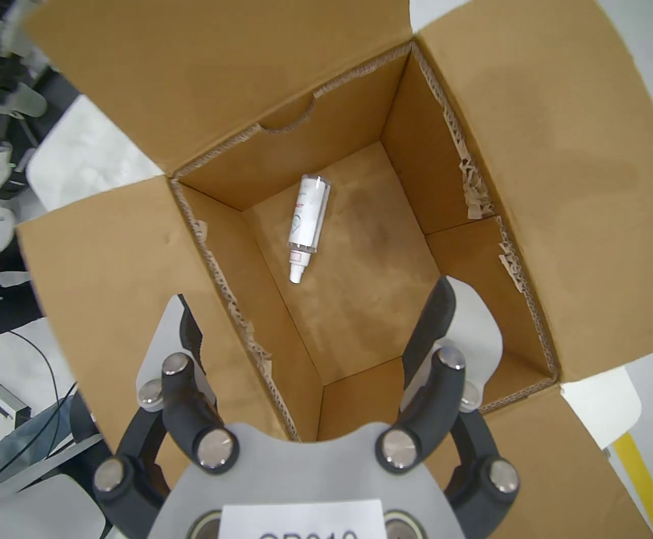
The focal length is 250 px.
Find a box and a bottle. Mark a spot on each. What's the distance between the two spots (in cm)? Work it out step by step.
Box: at (510, 152), depth ≈ 16.4 cm
Bottle: at (307, 224), depth ≈ 32.2 cm
Difference across the image ≈ 15.2 cm
Depth difference = 32.2 − 16.4 = 15.8 cm
Straight-line distance = √(difference across the image² + depth difference²) = √(15.2² + 15.8²) = 21.9 cm
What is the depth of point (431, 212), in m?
0.288
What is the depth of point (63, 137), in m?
0.395
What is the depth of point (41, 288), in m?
0.199
